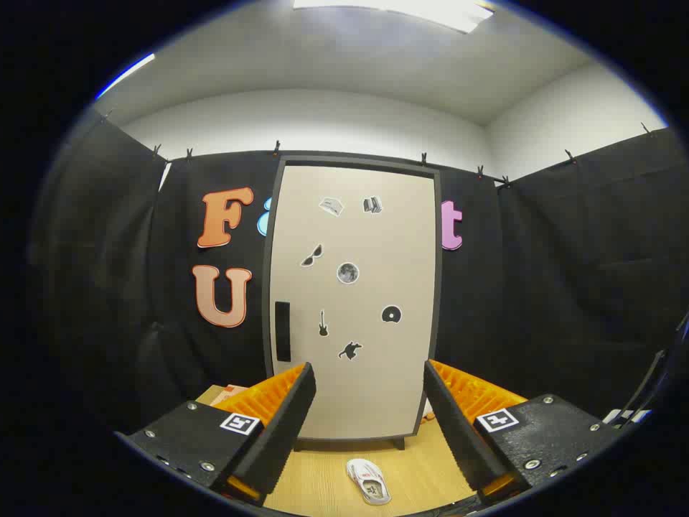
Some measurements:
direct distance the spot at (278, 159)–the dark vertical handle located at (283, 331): 0.974 metres
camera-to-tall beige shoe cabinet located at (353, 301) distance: 0.465 metres
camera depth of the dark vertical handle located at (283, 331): 0.446 metres
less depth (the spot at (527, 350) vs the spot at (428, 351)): The spot at (428, 351)
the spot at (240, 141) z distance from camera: 1.162 metres
